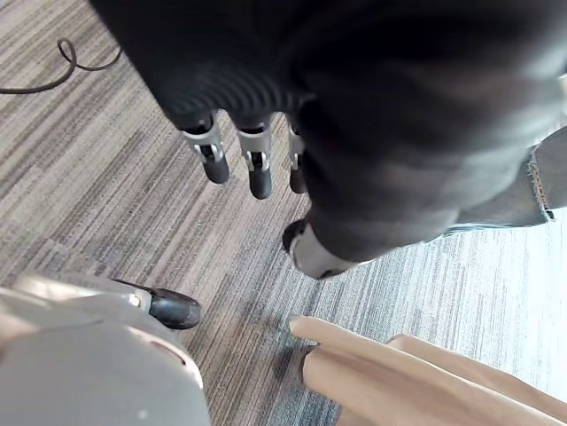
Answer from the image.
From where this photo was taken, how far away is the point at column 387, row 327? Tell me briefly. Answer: About 74.5 cm from the camera.
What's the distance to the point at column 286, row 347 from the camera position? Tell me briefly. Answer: Estimated at 61.1 cm.
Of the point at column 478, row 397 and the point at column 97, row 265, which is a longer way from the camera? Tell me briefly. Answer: The more distant is the point at column 97, row 265.
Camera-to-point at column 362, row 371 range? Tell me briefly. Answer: It's 43.1 cm away.
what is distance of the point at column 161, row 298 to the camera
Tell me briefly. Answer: 49.3 cm or so.
